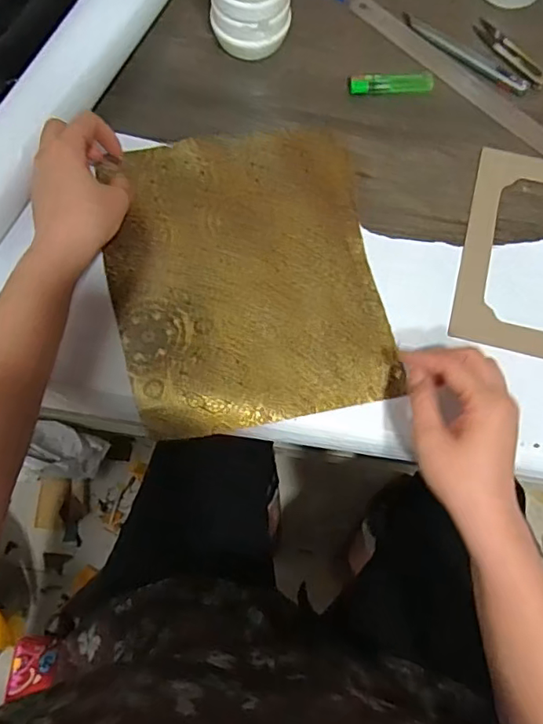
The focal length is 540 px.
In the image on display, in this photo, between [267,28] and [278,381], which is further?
[267,28]

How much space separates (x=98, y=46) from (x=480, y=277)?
16.25 inches

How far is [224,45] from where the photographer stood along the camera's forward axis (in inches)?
20.98

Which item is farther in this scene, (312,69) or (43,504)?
(43,504)

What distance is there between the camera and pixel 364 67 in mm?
550

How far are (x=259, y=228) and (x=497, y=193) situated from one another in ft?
0.752

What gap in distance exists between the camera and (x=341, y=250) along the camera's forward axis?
19.11 inches

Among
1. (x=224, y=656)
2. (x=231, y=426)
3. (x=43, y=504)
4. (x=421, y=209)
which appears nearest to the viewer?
(x=224, y=656)

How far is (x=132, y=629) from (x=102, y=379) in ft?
0.746

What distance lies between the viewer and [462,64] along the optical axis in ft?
1.788

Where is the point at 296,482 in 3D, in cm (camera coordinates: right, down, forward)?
(5.2, 25.4, 113.9)

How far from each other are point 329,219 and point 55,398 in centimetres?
29.2

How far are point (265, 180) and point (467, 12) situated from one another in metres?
0.300

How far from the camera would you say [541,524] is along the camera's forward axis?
111.5 cm

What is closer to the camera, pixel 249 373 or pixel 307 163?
pixel 249 373

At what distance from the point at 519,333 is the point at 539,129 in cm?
21.8

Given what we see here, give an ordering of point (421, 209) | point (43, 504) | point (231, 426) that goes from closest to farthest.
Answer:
1. point (231, 426)
2. point (421, 209)
3. point (43, 504)

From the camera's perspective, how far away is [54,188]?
409mm

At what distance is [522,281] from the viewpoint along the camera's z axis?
1.597 feet

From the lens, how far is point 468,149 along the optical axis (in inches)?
20.63

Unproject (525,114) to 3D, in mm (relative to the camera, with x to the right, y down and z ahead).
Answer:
(254, -249, 536)

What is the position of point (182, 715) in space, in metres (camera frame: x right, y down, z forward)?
(-0.044, 0.174, 0.265)

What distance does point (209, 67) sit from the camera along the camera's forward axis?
0.547 m
